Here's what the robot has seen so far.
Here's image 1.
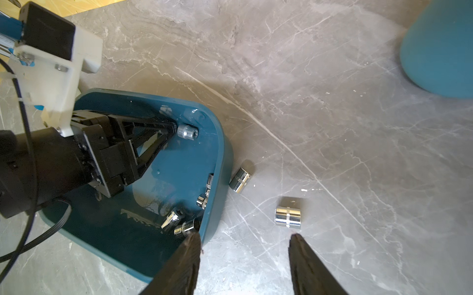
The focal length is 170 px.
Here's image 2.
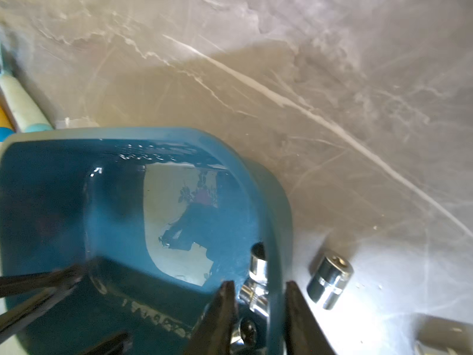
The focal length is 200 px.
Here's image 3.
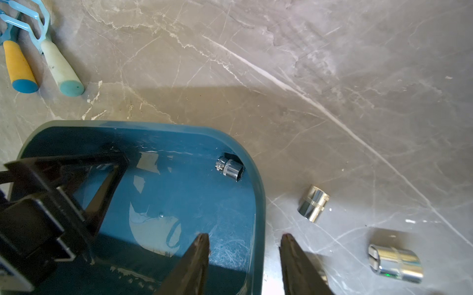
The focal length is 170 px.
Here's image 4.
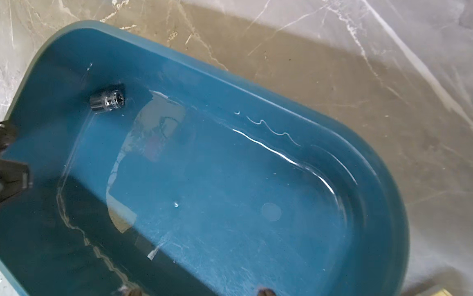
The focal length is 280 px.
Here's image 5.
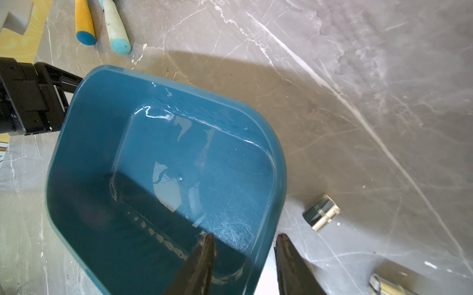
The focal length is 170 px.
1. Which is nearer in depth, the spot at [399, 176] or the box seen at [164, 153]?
the spot at [399, 176]
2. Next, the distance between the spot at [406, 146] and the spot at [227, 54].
0.187m
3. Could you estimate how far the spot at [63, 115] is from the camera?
0.183m
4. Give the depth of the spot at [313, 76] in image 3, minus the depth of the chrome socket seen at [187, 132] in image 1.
-0.064m
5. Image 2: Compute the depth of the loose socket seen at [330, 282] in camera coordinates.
0.108m
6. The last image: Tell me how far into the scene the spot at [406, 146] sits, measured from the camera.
0.127m
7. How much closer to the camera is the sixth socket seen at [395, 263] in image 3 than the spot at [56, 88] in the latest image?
0.057m
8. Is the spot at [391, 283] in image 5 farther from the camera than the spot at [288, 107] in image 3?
no
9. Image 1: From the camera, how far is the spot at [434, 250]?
0.153m
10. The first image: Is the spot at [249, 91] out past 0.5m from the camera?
no
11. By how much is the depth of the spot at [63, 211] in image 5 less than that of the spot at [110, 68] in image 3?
0.056m
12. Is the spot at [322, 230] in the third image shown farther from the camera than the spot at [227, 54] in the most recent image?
no
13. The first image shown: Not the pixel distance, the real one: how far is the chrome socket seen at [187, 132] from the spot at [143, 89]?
0.139m
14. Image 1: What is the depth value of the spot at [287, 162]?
0.203m
